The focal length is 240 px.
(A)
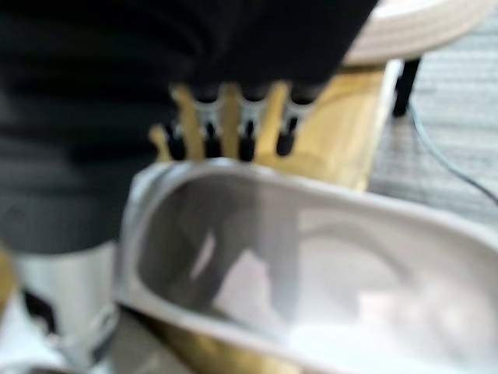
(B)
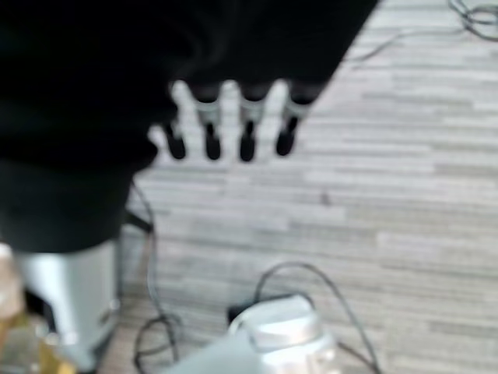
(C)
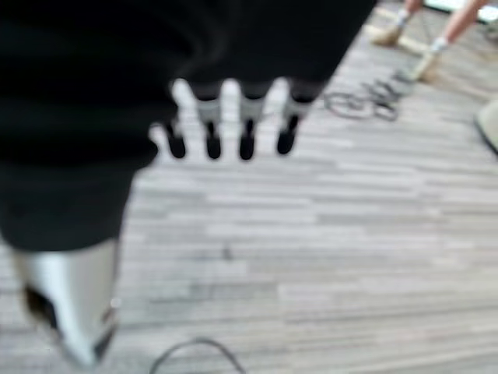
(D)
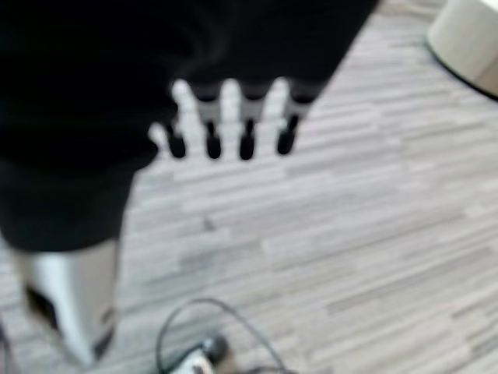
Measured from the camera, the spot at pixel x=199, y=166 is 78.5 cm away.
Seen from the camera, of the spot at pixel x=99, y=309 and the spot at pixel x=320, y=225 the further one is the spot at pixel x=320, y=225.
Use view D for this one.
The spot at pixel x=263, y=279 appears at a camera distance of 62.0 cm.
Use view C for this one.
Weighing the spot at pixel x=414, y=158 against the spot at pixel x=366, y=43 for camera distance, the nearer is the spot at pixel x=414, y=158.
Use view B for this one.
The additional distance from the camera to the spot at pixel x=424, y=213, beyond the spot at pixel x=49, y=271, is 54.5 cm.
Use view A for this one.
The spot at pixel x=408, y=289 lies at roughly 13.5 cm from the camera.
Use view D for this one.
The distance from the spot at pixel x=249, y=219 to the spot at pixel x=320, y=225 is 20.6 cm.
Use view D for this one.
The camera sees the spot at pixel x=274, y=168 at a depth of 80.2 cm.
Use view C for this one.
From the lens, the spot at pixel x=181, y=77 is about 6.9 cm away.
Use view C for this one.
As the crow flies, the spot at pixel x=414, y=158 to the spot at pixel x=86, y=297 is 123.7 cm.
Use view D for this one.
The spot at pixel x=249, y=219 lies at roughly 70.2 cm from the camera.
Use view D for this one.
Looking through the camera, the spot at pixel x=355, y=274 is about 64.5 cm away.
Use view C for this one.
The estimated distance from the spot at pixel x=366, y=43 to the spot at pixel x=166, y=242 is 187.4 cm.
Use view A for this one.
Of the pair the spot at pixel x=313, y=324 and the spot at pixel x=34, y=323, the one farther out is the spot at pixel x=313, y=324.
